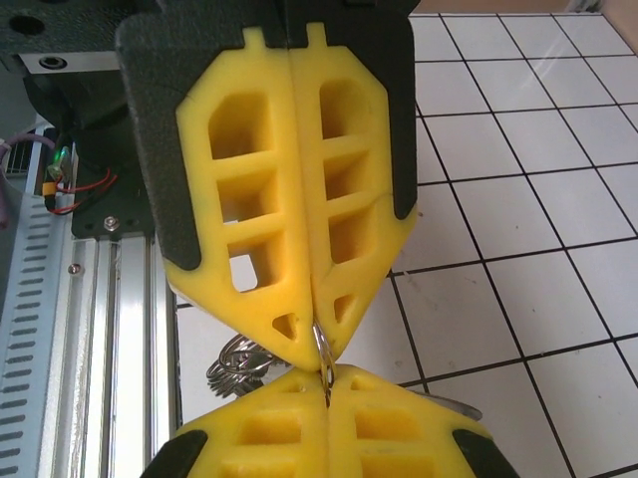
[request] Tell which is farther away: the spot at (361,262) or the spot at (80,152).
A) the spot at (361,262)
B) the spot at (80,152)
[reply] B) the spot at (80,152)
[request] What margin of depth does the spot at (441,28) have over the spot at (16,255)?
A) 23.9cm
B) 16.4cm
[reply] A) 23.9cm
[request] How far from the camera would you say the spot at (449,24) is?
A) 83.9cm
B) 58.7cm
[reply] B) 58.7cm
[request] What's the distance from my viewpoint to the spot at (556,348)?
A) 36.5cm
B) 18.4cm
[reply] A) 36.5cm
